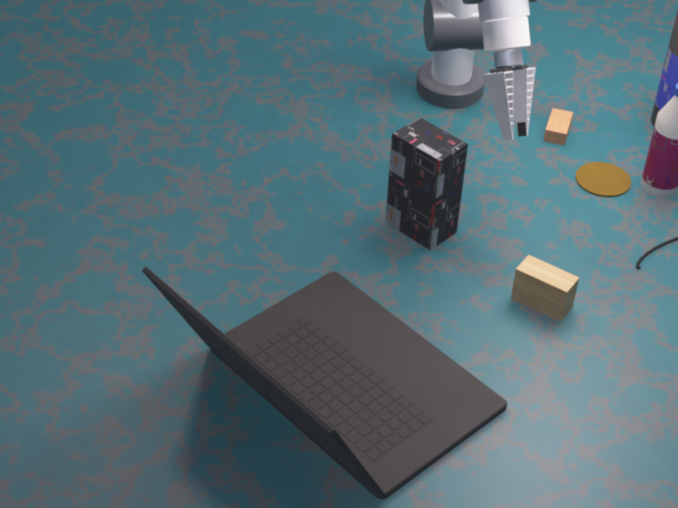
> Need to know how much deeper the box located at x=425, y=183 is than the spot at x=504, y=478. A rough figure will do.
1 ft
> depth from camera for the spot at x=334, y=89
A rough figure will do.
7 ft
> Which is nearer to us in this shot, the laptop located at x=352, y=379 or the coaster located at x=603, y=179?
the laptop
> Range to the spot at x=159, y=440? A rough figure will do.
5 ft
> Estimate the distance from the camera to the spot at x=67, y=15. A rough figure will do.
8 ft
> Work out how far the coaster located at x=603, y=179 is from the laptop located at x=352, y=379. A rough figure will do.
2 ft
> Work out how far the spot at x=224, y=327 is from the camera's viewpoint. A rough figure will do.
6 ft
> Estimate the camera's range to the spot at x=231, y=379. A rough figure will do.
6 ft
